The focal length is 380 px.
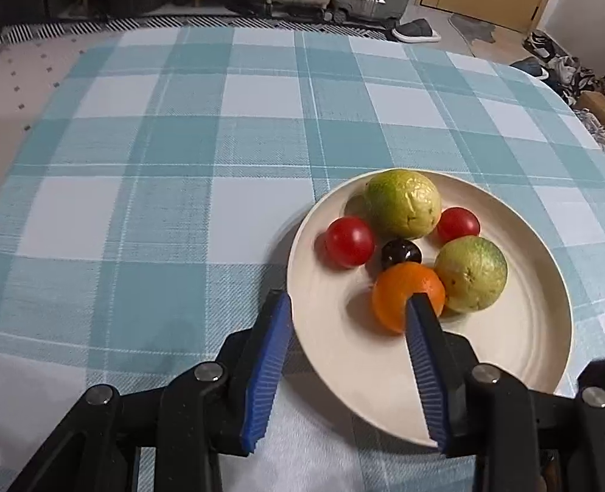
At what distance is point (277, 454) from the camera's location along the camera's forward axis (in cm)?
19.6

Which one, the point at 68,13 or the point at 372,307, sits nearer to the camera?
the point at 372,307

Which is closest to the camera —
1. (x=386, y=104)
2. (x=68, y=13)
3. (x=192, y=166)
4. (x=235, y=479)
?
(x=235, y=479)

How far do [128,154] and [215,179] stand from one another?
9.1 centimetres

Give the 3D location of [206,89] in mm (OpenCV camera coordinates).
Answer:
(-109, -165, 372)

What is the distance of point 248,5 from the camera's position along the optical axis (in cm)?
162.1

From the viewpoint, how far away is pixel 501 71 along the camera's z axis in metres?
0.51

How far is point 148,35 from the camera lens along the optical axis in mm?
432

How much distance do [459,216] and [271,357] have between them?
0.730ft

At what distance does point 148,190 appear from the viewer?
289mm

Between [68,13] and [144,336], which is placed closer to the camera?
[144,336]

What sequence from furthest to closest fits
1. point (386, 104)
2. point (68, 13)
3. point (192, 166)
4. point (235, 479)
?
point (68, 13) → point (386, 104) → point (192, 166) → point (235, 479)

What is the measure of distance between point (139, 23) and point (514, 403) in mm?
2016

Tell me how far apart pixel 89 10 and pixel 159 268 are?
2.06 metres

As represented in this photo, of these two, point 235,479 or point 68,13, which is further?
point 68,13

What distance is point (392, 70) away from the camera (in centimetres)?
44.7

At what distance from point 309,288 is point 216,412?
0.571 ft

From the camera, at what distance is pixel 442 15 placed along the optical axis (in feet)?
7.25

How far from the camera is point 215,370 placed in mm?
84

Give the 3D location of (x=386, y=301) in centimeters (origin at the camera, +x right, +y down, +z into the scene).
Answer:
(5.1, 3.5, 22.5)

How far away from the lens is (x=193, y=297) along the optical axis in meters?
0.25

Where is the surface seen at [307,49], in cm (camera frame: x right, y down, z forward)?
(0.1, -26.0, 44.9)

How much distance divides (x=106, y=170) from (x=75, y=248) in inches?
3.19
